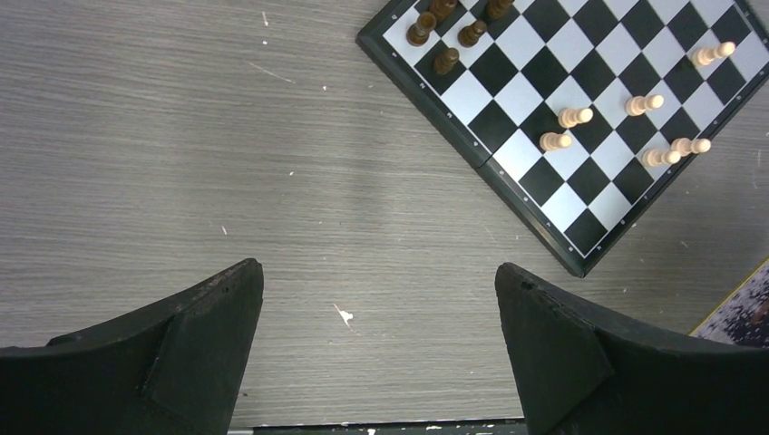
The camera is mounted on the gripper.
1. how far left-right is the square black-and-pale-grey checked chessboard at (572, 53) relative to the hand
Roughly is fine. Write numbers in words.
Sixteen centimetres to the right.
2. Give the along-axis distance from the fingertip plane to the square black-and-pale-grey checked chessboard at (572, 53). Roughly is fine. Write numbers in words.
Twenty-three centimetres.
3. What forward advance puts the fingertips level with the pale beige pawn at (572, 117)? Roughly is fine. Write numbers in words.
Eighteen centimetres.
